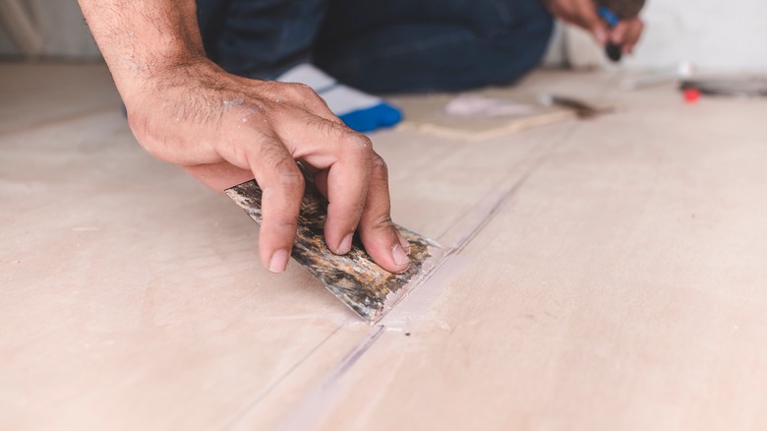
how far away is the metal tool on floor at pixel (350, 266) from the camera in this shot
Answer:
~45.5 centimeters.
